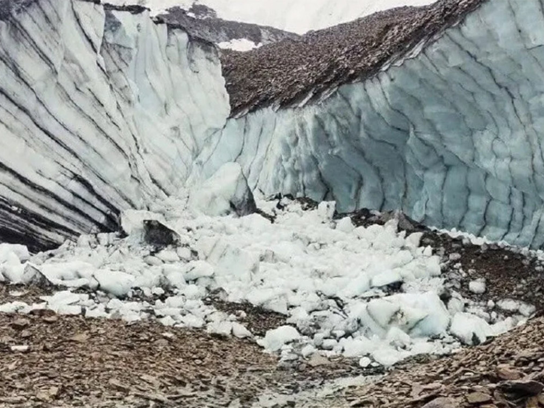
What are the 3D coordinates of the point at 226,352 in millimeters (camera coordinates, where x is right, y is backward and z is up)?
(-445, -6559, -1435)

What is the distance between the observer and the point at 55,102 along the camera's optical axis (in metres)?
9.71

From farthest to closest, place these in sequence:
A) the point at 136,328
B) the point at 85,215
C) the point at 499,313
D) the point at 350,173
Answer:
the point at 350,173 > the point at 85,215 > the point at 499,313 > the point at 136,328

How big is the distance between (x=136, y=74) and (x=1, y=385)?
10305mm

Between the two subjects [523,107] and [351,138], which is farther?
[351,138]

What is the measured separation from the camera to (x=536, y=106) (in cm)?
863

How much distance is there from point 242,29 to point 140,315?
3556 centimetres

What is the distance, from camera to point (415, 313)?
7207mm

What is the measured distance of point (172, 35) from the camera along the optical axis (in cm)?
1575

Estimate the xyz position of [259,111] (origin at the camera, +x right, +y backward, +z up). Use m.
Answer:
(-0.24, -13.26, 1.82)

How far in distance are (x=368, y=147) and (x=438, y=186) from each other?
4.35 feet

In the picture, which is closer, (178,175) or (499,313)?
(499,313)

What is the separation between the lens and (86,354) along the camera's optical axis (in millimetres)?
5736

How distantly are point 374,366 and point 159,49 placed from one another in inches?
418

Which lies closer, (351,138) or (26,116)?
(26,116)

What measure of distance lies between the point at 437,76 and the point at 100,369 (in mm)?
6249

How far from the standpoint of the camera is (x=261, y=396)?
5.57m

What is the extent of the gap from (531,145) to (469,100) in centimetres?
108

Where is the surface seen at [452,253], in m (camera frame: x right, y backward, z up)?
(2.48, -9.27, -0.68)

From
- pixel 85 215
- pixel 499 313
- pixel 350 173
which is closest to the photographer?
pixel 499 313

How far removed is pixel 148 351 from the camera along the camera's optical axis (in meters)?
6.15

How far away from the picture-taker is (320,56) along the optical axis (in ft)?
62.3

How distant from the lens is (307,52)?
71.2ft
